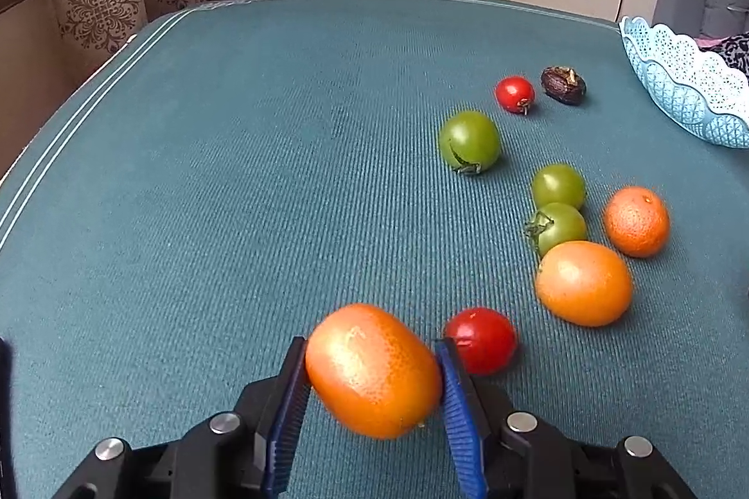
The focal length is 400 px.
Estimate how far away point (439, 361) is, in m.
0.11
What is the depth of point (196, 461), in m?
0.06
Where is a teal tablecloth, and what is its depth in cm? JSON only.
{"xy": [221, 215], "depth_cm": 19.7}
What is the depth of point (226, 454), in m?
0.07
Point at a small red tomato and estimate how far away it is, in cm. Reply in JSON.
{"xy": [481, 340], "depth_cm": 13.8}
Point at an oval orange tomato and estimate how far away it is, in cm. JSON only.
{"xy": [373, 370], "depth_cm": 9.7}
